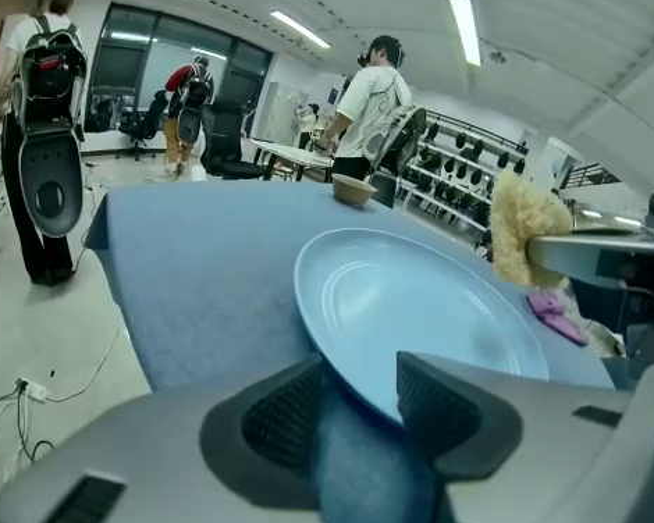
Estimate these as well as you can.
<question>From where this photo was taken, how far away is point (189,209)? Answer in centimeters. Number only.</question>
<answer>25.0</answer>
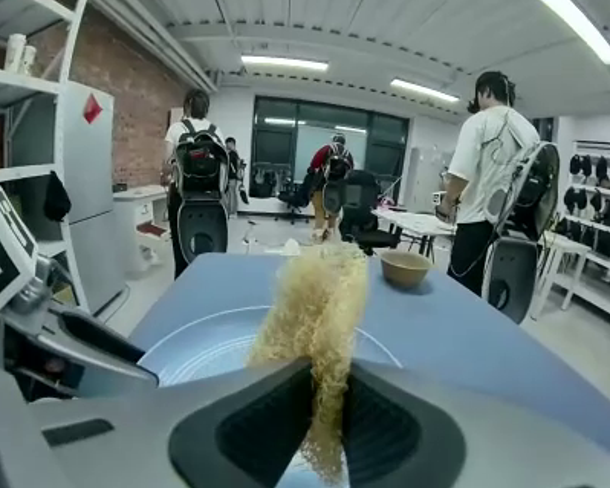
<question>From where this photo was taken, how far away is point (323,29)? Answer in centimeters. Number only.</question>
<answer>224.7</answer>
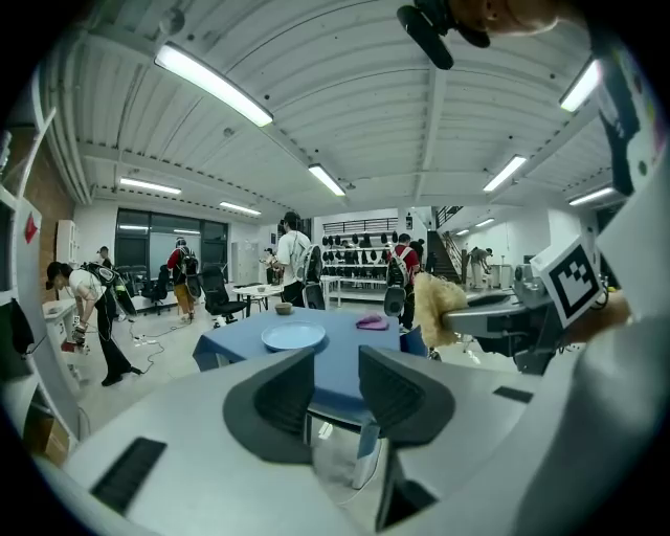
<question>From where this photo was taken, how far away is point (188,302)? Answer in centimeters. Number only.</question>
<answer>243.7</answer>
